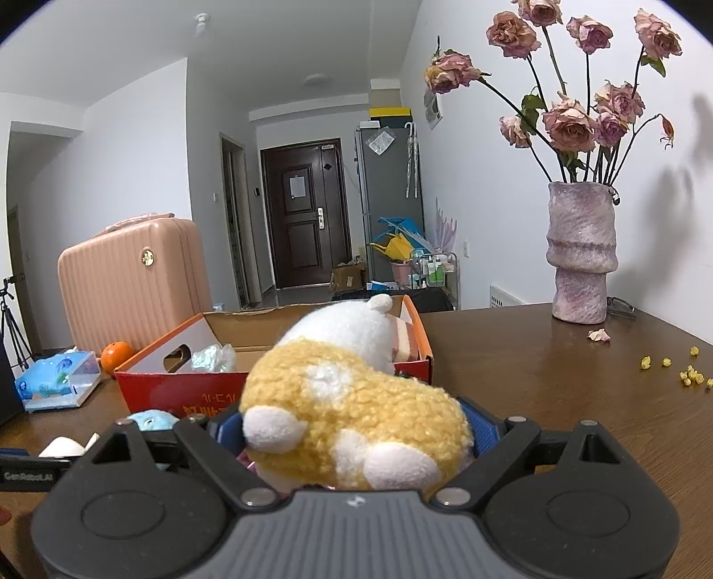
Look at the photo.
the spot at (213, 147) camera depth (m) ... 2.8
the spot at (146, 172) depth (from camera) (m) ... 2.3
distance from camera to the spot at (428, 108) (m) ... 2.0
the spot at (230, 318) z-depth (m) ... 0.5
closer one (the spot at (341, 333), the spot at (194, 217)) ... spot at (341, 333)
the spot at (150, 179) camera range (m) ... 2.3
estimated 3D distance, the spot at (428, 108) to the spot at (150, 179) (m) ... 2.4
